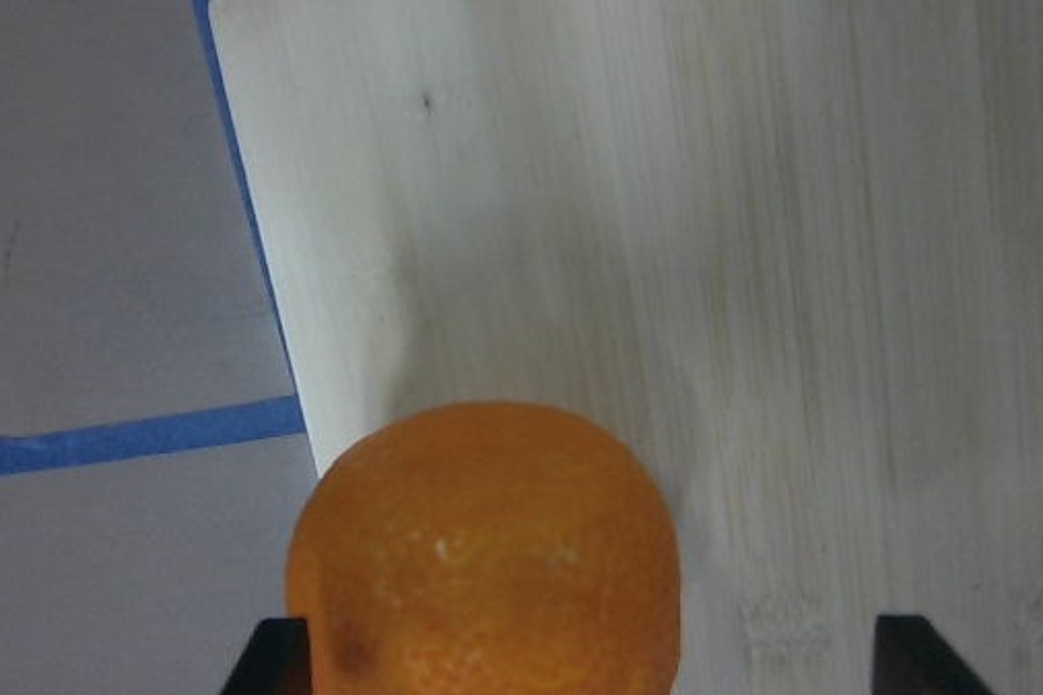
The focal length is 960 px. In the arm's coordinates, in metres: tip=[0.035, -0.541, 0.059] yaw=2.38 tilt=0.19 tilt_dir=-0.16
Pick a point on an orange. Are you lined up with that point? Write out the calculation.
Orange: pixel (485, 566)
Spot straight below the gripper: (584, 643)
Gap right in the picture ~ -0.015 m
Gap up in the picture ~ 0.017 m
Picture right, in the arm's axes = (cos(yaw), sin(yaw)) = (cos(2.38), sin(2.38)) = (-0.724, 0.690)
Picture up, in the arm's axes = (-sin(yaw), cos(yaw)) = (-0.690, -0.724)
Move = gap right * picture right + gap up * picture up = -0.015 * (-0.724, 0.690) + 0.017 * (-0.690, -0.724) = (-0.001, -0.023) m
New position = tip + move = (0.035, -0.541) + (-0.001, -0.023) = (0.034, -0.564) m
Length of the move = sqrt((-0.001)**2 + (-0.023)**2) = 0.023 m
Lined up (within 0.02 m)? 0.023 >= 0.02, so no
